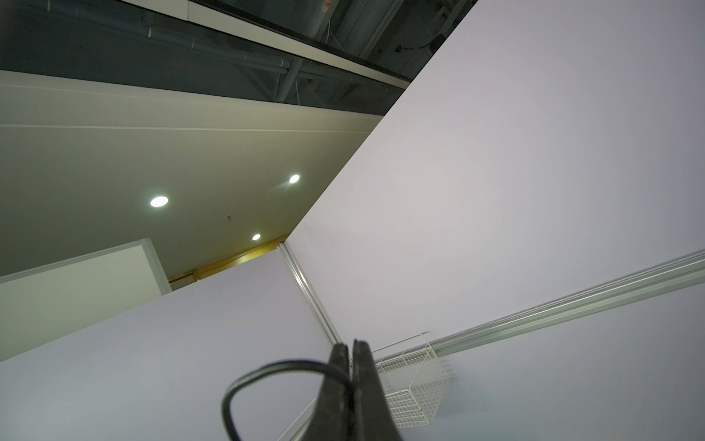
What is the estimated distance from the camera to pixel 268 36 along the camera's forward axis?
137.0 cm

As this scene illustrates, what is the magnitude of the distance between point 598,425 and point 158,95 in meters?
1.94

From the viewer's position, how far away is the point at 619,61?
1.278 feet

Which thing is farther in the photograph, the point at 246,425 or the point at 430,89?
the point at 246,425

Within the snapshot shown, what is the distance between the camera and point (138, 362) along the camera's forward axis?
61.1 cm

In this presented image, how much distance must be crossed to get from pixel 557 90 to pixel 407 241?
42.3 centimetres

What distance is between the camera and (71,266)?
745 mm

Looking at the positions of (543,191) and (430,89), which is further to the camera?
(430,89)

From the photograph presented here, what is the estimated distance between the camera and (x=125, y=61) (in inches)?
48.41

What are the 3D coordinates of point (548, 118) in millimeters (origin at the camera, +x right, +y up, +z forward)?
(369, 164, 455)

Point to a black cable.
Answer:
(266, 368)

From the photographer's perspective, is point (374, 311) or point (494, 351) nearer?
point (494, 351)

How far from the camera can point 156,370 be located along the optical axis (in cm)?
62.3

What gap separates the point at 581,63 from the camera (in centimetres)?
41.5

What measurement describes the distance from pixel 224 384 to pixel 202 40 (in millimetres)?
1542

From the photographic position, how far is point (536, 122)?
1.528 ft

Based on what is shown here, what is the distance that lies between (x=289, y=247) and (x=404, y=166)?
583mm

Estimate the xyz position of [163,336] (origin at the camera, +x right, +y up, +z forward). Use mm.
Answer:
(-497, -310, 664)
